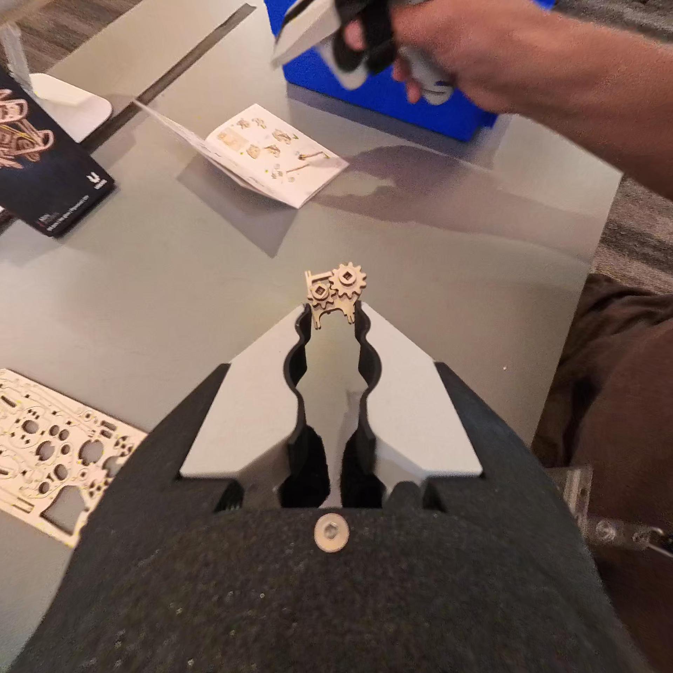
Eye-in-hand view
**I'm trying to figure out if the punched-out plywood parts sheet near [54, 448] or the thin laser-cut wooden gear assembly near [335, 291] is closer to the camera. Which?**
thin laser-cut wooden gear assembly

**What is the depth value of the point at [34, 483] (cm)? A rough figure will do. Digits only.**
23

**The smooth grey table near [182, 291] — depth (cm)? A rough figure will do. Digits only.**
29

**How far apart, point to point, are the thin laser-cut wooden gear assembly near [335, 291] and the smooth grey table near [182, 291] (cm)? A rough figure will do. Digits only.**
21

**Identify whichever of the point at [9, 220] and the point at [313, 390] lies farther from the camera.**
point at [9, 220]

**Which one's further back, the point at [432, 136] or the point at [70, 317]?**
point at [432, 136]

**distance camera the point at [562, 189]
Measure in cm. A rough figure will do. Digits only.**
32

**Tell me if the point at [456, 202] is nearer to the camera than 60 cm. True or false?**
true

